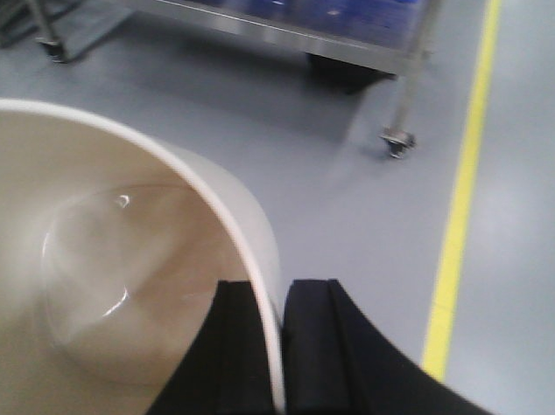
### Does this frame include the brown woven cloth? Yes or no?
no

### I need to know which of the spot at (x=10, y=173) and the spot at (x=54, y=214) is farther from the camera.
the spot at (x=54, y=214)

### Would you say the spot at (x=390, y=51) lies more than 200 centimetres from where the camera is? Yes or no?
no

### How far is the spot at (x=143, y=110) from the grey floor at pixel (x=304, y=155), in centimetres?
64 centimetres

